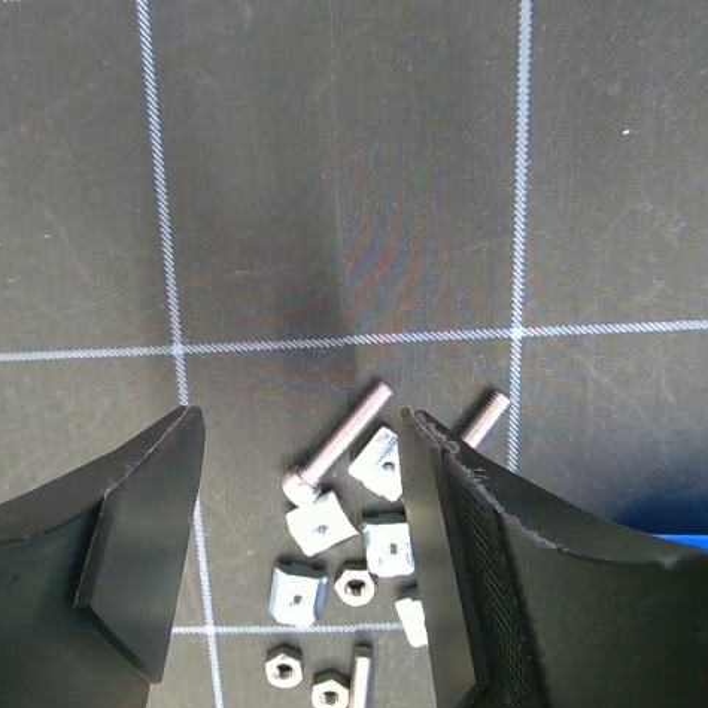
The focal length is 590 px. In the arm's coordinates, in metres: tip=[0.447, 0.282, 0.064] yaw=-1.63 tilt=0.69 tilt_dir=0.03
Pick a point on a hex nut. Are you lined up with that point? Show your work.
Hex nut: pixel (331, 692)
Going straight down, the gripper lands at: (311, 387)
Offset right in the picture: about 0.007 m
Offset up in the picture: about -0.122 m
Picture right, in the arm's axes = (cos(yaw), sin(yaw)) = (cos(-1.63), sin(-1.63)) = (-0.059, -0.998)
Picture up, in the arm's axes = (-sin(yaw), cos(yaw)) = (0.998, -0.059)
Move = offset right * picture right + offset up * picture up = 0.007 * (-0.059, -0.998) + (-0.122) * (0.998, -0.059) = (-0.122, 0.000) m
Target = tip + move = (0.447, 0.282) + (-0.122, 0.000) = (0.325, 0.282) m
Distance to move = sqrt((-0.122)^2 + 0.000^2) = 0.122 m
Lined up (within 0.02 m)? 0.122 >= 0.02, so no
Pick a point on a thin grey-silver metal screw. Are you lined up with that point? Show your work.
Thin grey-silver metal screw: pixel (361, 677)
Going straight down, the gripper lands at: (311, 387)
Offset right in the picture: about 0.019 m
Offset up in the picture: about -0.112 m
Picture right, in the arm's axes = (cos(yaw), sin(yaw)) = (cos(-1.63), sin(-1.63)) = (-0.059, -0.998)
Picture up, in the arm's axes = (-sin(yaw), cos(yaw)) = (0.998, -0.059)
Move = offset right * picture right + offset up * picture up = 0.019 * (-0.059, -0.998) + (-0.112) * (0.998, -0.059) = (-0.113, -0.012) m
Target = tip + move = (0.447, 0.282) + (-0.113, -0.012) = (0.334, 0.270) m
Distance to move = sqrt((-0.113)^2 + (-0.012)^2) = 0.114 m
Lined up (within 0.02 m)? 0.114 >= 0.02, so no
